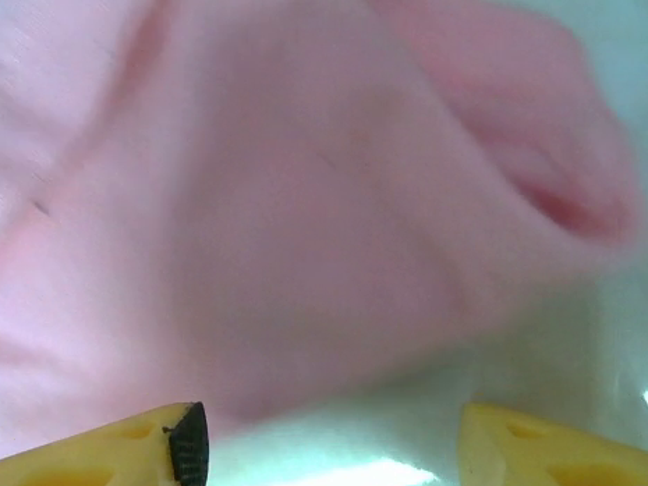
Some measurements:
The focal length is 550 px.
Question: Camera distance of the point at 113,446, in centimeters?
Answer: That's 7.5 centimeters.

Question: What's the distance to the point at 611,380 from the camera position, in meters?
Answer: That's 0.089 meters.

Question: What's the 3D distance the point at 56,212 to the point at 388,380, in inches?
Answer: About 2.9 inches apart.

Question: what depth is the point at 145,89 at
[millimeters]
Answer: Depth: 101 millimeters.

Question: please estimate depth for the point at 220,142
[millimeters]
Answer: Around 99 millimeters.

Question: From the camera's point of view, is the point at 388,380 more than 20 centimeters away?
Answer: no

